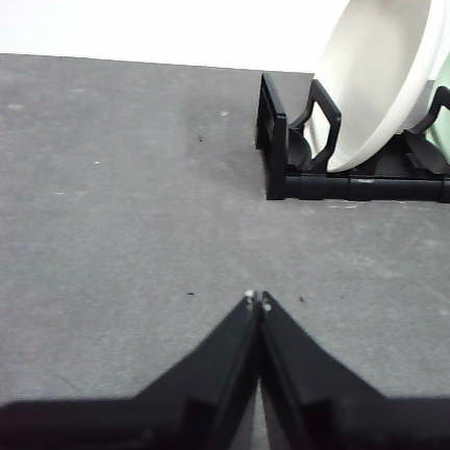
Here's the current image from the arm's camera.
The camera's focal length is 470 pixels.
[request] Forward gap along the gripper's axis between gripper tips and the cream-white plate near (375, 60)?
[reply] approx. 35.8 cm
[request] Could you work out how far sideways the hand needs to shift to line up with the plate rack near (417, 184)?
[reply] 14.5 cm to the right
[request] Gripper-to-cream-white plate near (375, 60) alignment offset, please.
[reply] 11.2 cm to the right, then 4.9 cm up
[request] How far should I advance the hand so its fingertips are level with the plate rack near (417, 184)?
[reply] approx. 29.8 cm
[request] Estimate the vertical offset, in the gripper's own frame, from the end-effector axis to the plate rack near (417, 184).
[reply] 5.6 cm down
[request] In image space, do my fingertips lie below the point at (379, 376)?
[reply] no
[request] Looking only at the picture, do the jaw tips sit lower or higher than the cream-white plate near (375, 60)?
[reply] lower
